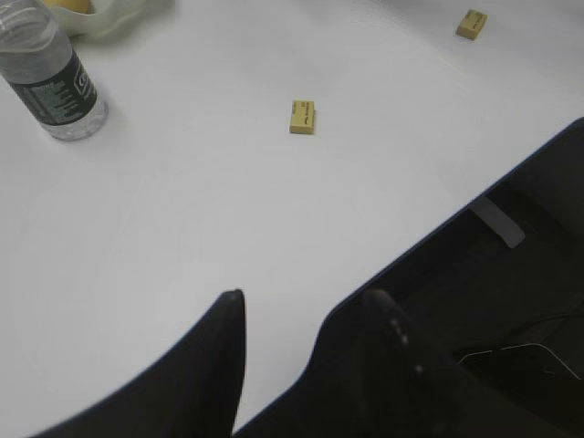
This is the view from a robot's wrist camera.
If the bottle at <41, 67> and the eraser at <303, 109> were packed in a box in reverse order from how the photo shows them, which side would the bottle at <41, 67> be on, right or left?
Right.

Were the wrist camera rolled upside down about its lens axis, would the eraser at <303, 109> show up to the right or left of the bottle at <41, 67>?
Left.

